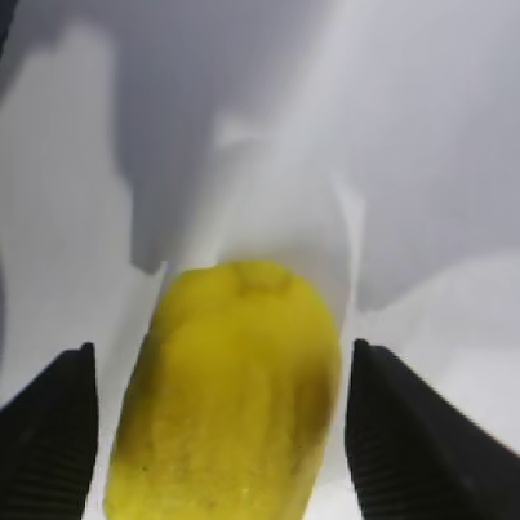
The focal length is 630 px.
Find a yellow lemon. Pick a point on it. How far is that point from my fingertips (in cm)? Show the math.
Where the fingertips would meet: at (218, 390), depth ≈ 12.1 cm
Yellow lemon: at (235, 387), depth ≈ 11.6 cm
Ahead = object depth − fingertip depth = 11.6 − 12.1 = -0.5 cm
Right of the fingertips ≈ 0.3 cm
Down from the fingertips ≈ -0.2 cm
Total distance = √(ahead² + right² + down²) = √((-0.5)² + 0.3² + (-0.2)²) = 0.6 cm
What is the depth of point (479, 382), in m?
0.143
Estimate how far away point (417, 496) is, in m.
0.086
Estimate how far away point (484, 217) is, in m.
0.137
